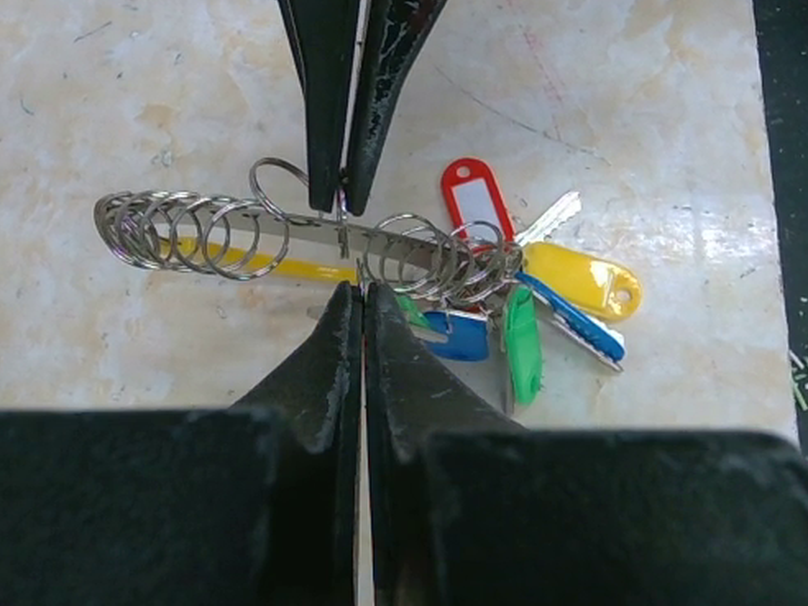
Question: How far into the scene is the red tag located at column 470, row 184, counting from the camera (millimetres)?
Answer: Roughly 270 mm

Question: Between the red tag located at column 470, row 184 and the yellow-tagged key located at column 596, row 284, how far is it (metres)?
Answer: Roughly 0.065 m

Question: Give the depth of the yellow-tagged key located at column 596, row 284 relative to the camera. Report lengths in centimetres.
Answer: Roughly 24.2 cm

